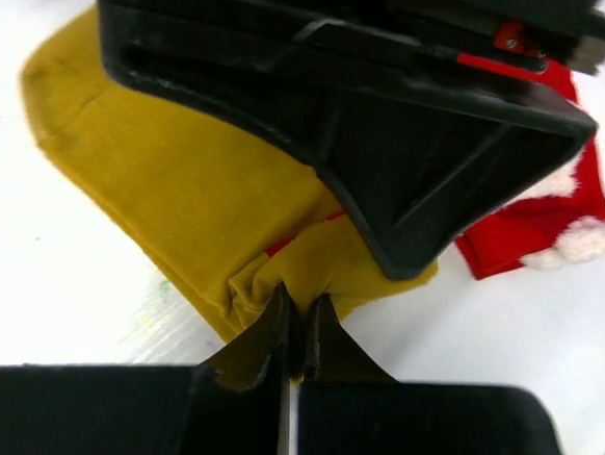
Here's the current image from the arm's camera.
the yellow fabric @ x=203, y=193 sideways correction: Left: 0.040 metres
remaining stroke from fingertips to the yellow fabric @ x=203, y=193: 0.033 metres
